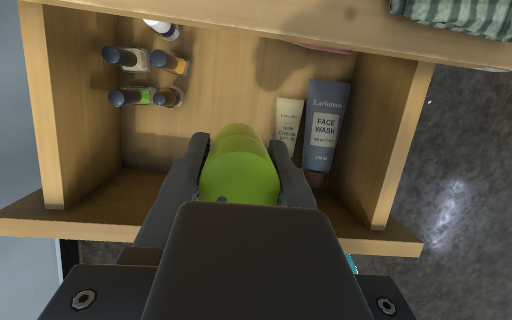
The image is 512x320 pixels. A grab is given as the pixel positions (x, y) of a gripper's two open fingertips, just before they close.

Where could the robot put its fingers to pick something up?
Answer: [[164, 79], [176, 44]]

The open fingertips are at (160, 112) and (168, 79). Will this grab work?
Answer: Yes

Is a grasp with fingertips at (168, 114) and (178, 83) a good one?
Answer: Yes

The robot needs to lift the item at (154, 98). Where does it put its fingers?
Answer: [[166, 80], [175, 114]]

